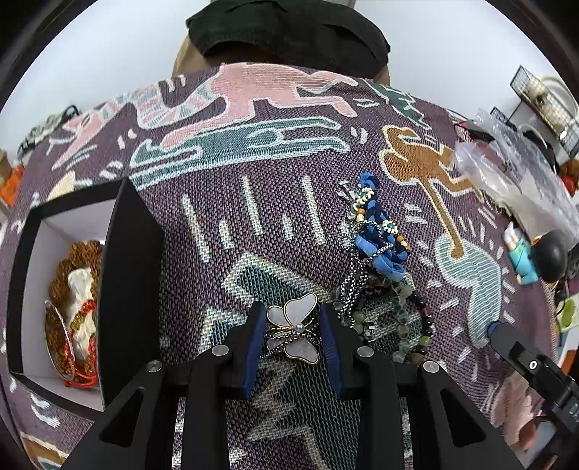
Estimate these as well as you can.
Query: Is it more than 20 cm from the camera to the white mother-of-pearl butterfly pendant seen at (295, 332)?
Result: no
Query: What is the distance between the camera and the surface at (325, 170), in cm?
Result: Somewhere near 18.4 cm.
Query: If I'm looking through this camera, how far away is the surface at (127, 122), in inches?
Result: The surface at (127, 122) sits about 7.5 in away.
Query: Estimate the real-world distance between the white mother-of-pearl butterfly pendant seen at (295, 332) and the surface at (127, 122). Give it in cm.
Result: Best guess: 30.8 cm.
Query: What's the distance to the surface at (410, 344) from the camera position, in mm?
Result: Roughly 129 mm.
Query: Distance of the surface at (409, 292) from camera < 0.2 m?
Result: yes
